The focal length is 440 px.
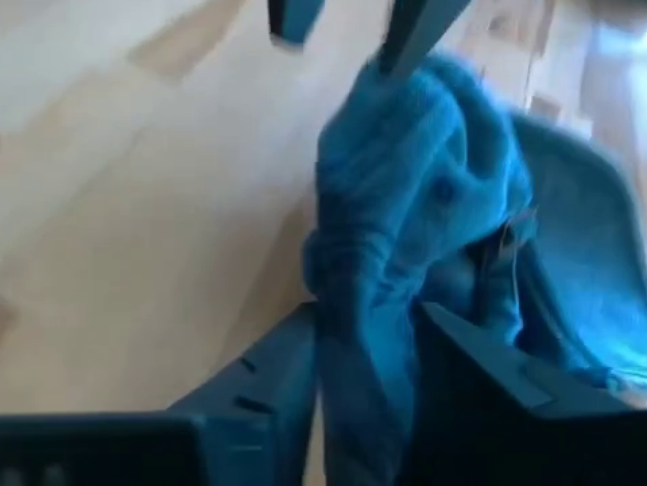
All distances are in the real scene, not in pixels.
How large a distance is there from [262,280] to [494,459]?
0.415ft

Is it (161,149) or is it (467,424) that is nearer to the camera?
(467,424)

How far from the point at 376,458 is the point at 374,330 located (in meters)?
0.031

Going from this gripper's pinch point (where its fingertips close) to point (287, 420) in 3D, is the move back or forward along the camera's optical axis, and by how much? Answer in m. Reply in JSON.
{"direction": "back", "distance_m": 0.044}

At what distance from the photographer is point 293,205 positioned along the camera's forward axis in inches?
7.92

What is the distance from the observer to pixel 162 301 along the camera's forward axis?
0.552 ft

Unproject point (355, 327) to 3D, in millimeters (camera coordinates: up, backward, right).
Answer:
(-20, -106, 8)

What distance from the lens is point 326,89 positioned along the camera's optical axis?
0.242m

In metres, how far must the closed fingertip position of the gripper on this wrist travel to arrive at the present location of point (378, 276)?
0.012

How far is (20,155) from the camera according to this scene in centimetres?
18.4

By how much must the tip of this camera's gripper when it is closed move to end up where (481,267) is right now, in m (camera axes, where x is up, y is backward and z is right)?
(0.010, -0.049, 0.045)

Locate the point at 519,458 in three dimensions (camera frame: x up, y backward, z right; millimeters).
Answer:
(-30, -59, 27)

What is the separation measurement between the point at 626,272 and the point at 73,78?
29.0cm

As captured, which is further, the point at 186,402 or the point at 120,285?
the point at 120,285

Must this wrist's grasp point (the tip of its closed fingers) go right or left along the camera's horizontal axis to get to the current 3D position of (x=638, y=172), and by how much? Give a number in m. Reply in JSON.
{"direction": "right", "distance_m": 0.185}

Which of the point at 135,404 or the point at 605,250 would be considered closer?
the point at 135,404

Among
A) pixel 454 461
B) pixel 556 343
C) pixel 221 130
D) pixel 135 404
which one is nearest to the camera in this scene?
pixel 454 461

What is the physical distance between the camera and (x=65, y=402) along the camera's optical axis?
0.146 metres

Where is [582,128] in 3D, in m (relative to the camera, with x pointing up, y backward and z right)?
(0.074, -0.277, 0.168)

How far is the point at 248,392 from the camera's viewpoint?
0.204 feet

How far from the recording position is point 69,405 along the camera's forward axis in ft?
0.479

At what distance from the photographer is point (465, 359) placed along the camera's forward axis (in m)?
0.075

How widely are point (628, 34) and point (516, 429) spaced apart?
0.409 metres

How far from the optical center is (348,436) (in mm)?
106

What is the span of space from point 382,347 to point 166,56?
0.198 meters

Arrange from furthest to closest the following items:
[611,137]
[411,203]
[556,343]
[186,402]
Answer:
[611,137] > [556,343] > [411,203] > [186,402]

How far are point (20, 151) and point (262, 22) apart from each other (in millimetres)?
149
